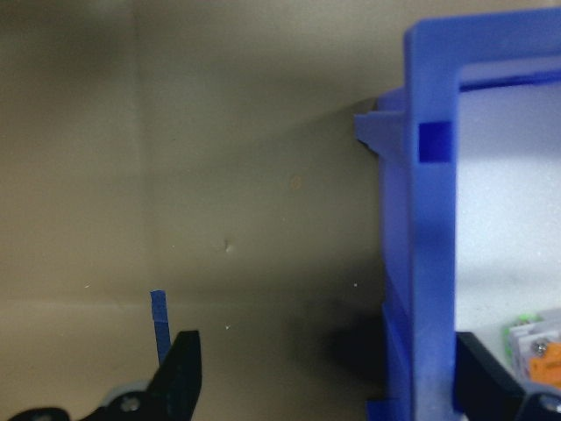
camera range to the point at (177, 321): 26.6 cm.
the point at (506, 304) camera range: 21.7 cm.
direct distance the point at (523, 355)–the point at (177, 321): 19.9 cm.
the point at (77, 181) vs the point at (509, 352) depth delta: 3.6 cm.
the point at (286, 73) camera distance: 22.8 cm.
